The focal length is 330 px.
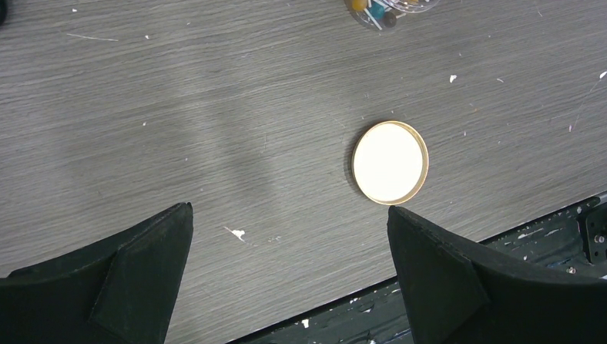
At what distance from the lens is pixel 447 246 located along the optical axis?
0.309 feet

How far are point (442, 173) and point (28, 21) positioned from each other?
0.405m

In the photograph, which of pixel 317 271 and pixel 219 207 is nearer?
pixel 219 207

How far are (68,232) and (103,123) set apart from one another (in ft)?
0.312

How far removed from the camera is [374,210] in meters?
0.350

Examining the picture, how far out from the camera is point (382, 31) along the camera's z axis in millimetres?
337

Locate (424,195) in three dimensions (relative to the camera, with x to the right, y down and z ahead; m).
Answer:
(0.132, 0.026, 0.367)

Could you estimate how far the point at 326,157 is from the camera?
33.1 cm

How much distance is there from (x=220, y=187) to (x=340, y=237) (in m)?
0.131

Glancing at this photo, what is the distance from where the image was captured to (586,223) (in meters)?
0.429

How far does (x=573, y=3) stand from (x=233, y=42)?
0.414 meters

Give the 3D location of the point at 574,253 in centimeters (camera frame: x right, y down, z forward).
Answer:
(35.2, 10.6, 43.8)

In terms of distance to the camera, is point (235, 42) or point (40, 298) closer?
point (40, 298)

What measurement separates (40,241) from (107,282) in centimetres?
24.9

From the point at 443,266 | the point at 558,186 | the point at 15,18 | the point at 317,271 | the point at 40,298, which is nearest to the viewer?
the point at 40,298

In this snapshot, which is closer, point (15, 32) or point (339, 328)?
point (15, 32)

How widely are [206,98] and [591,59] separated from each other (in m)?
0.473

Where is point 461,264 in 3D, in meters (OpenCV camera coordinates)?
(0.040, 0.023, 0.085)

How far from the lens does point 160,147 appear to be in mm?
285

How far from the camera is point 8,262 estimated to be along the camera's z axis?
25.8cm

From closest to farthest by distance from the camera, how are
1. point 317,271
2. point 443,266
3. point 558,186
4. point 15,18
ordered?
point 443,266 → point 15,18 → point 317,271 → point 558,186

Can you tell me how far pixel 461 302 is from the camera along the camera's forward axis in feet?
0.278

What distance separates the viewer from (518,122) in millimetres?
397
